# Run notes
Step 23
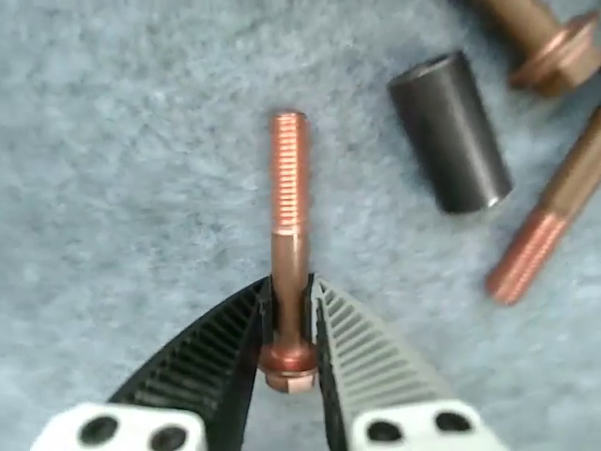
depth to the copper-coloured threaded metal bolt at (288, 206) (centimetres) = 10.8
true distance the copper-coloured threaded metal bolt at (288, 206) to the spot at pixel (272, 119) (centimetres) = 2.2
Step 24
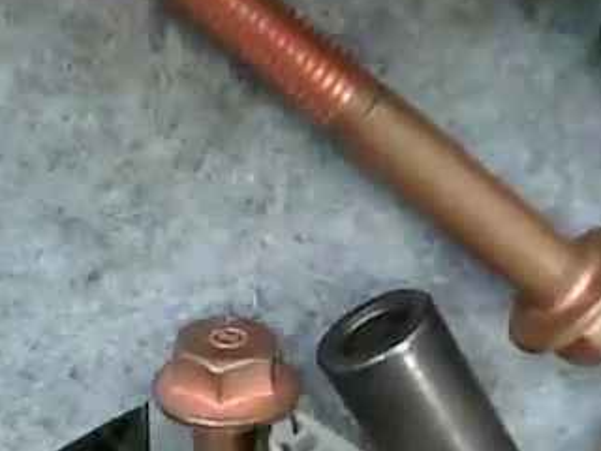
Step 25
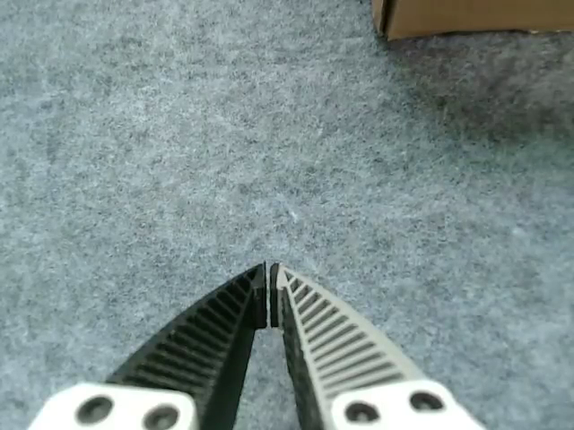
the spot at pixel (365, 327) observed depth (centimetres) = 9.3
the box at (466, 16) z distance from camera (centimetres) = 13.2
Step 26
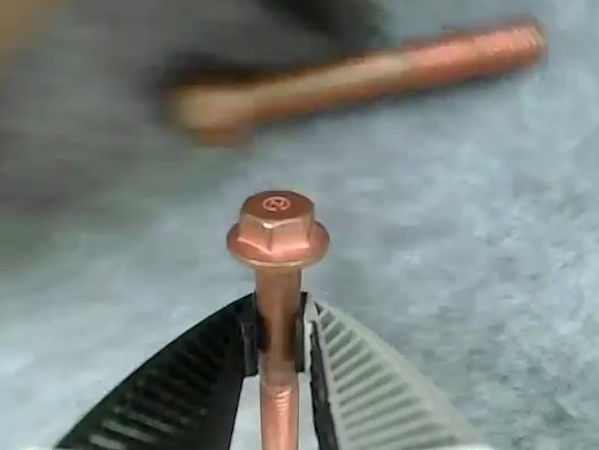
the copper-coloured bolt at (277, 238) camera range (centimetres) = 10.3
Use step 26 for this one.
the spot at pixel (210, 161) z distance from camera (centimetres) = 12.3
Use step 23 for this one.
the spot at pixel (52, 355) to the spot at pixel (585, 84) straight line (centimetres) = 16.8
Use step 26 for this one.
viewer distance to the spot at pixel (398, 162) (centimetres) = 12.2
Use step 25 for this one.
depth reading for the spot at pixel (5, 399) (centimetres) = 14.5
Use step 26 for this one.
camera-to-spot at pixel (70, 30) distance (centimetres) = 10.8
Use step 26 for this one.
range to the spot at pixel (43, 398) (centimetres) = 15.9
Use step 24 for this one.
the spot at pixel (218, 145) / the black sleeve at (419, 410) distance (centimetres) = 4.5
